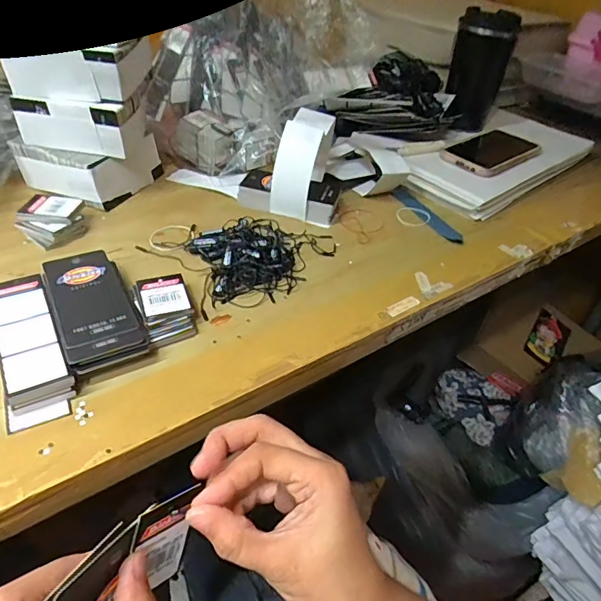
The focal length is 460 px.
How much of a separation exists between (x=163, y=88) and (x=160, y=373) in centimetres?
50.3

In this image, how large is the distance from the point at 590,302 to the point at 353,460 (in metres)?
0.693

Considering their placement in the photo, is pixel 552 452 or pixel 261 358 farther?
pixel 552 452

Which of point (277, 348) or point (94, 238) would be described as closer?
point (277, 348)

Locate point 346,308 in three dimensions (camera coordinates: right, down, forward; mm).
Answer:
(42, 7, 417)

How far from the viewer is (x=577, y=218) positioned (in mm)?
571

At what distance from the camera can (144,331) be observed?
343 mm

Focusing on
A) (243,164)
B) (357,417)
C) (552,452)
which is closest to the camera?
(243,164)

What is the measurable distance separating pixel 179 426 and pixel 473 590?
787mm

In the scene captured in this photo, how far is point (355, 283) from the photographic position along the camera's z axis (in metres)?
0.445

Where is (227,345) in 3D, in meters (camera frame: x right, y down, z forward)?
(-0.057, 0.036, 0.368)

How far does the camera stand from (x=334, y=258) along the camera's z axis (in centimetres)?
46.9

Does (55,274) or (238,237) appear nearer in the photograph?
(55,274)

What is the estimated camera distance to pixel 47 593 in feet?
0.559

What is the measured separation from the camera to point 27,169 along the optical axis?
0.508m

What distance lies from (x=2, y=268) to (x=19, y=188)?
13.7cm

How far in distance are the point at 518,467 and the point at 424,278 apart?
1.848 ft

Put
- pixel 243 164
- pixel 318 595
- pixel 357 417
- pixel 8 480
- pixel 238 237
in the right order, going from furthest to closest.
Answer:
pixel 357 417 → pixel 243 164 → pixel 238 237 → pixel 8 480 → pixel 318 595

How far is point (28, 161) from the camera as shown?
0.501 m

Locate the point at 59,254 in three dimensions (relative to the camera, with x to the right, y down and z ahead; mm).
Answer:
(-223, -42, 432)

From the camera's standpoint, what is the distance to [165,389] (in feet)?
1.080

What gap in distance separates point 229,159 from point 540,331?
729 millimetres

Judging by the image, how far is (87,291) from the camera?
0.368 meters
